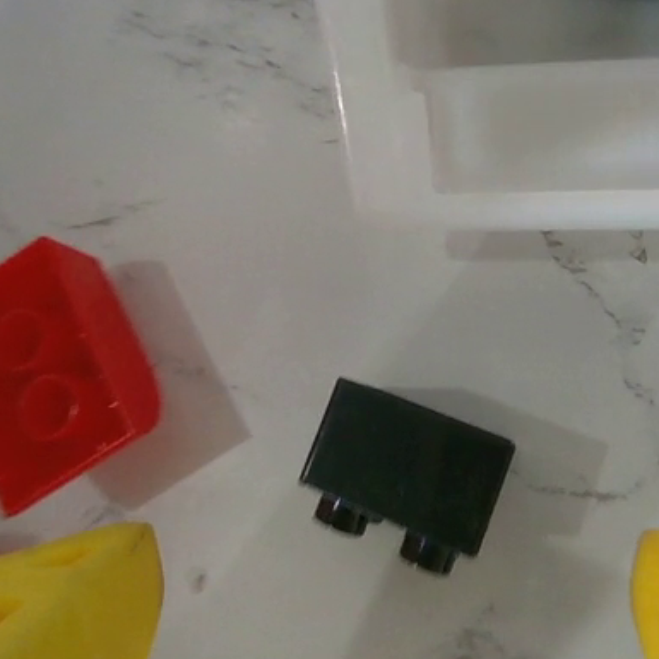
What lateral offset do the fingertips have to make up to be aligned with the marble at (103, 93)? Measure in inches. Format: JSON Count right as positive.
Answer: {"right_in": -3.0}
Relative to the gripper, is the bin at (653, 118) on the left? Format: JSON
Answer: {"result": false}
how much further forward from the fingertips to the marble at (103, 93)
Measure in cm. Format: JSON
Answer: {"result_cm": 10.8}
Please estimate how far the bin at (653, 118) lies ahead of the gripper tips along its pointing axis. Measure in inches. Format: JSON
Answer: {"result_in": 1.3}
